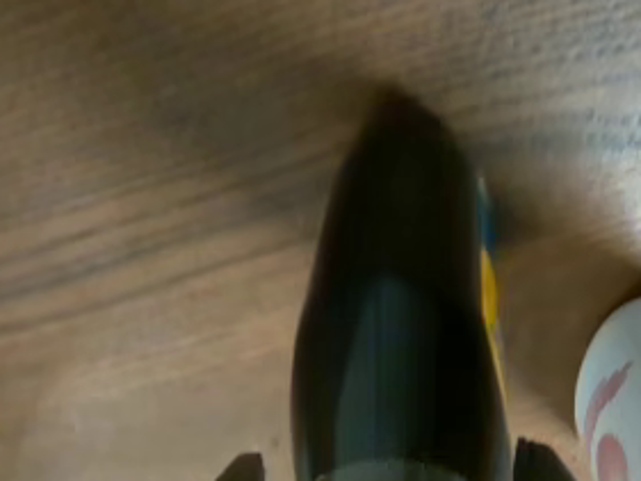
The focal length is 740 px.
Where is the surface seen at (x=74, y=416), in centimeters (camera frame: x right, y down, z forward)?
(-7.0, 5.0, 21.7)

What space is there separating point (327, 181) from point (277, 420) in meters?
0.08

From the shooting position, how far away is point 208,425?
21.6cm

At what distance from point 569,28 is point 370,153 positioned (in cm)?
4.7

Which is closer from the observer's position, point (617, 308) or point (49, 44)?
point (49, 44)

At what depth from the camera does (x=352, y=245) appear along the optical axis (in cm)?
12.7

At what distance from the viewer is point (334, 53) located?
0.15 metres

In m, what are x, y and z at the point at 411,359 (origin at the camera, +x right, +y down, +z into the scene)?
(0.013, 0.016, 0.103)

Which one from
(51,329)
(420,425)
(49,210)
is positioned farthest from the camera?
(51,329)

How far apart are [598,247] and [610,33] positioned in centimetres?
5.3

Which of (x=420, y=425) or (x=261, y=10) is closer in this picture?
(x=420, y=425)

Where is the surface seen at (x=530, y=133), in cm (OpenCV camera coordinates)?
(4.6, -2.3, 15.8)

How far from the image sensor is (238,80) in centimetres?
15.6

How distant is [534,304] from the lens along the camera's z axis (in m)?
0.18

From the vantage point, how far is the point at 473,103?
15.5 cm

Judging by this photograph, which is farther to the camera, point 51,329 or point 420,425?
point 51,329

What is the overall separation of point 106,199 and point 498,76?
0.09m

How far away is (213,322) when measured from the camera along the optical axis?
0.19 m

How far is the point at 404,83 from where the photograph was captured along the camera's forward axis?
0.505 feet

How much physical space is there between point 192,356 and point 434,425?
0.385ft

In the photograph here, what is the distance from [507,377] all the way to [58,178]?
0.410 feet

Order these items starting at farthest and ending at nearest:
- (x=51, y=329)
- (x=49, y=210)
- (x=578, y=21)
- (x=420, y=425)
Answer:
1. (x=51, y=329)
2. (x=49, y=210)
3. (x=578, y=21)
4. (x=420, y=425)

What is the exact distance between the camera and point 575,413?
19.6 centimetres
